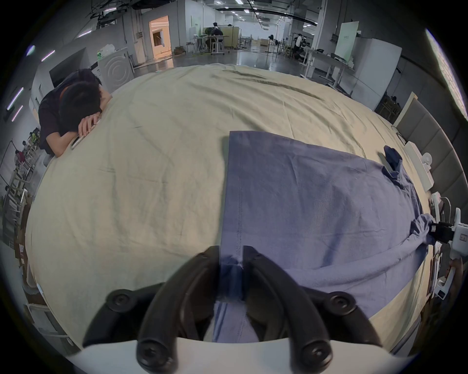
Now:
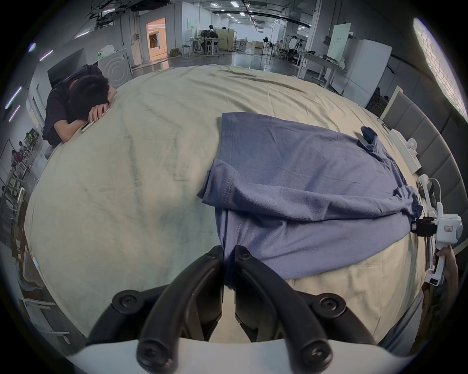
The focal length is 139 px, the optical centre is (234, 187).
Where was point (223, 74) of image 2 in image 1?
[228, 76]
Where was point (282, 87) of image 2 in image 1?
[297, 93]
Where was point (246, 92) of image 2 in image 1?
[256, 101]
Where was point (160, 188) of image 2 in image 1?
[148, 257]
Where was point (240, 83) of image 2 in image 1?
[248, 87]
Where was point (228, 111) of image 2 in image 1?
[235, 129]
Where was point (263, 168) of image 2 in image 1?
[280, 234]
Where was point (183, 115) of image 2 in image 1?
[175, 138]
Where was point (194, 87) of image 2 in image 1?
[193, 94]
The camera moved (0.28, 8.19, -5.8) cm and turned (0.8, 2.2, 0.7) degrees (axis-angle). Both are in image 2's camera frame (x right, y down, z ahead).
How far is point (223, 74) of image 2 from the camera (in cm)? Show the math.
In image 1: (228, 76)
Lens distortion: too large to triangulate
Depth ≈ 47.3 cm
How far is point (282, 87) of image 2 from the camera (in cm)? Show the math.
In image 1: (297, 93)
Lens distortion: too large to triangulate
Depth ≈ 43.6 cm
